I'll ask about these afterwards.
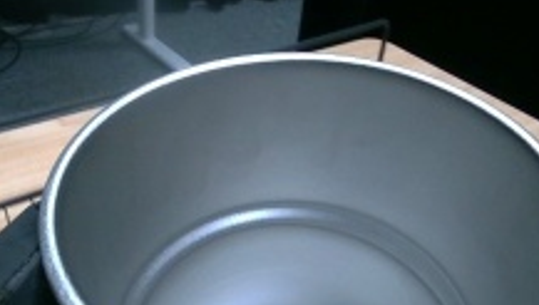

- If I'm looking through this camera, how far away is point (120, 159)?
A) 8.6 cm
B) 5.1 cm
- A)
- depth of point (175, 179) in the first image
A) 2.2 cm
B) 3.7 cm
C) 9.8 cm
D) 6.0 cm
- C)
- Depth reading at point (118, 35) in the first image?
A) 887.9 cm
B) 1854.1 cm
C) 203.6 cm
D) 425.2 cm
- C)
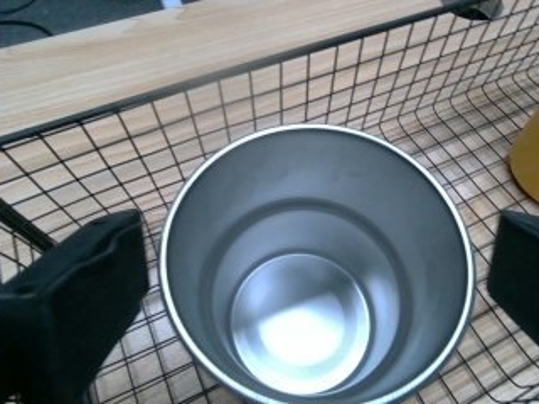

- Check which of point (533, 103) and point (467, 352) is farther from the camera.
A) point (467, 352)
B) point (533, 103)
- B)
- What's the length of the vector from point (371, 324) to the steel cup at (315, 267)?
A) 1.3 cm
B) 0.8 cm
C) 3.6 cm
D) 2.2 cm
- C)
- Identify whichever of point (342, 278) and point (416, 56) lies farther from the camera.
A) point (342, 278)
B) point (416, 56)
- B)
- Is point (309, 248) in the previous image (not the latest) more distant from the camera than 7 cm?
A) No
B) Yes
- B)
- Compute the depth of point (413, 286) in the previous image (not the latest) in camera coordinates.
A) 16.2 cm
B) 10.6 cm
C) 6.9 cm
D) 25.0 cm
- B)
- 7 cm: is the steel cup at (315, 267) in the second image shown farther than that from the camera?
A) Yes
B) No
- A)
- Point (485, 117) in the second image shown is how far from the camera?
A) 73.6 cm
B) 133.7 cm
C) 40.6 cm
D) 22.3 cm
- D)
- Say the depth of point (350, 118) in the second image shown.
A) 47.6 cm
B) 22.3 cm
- B)
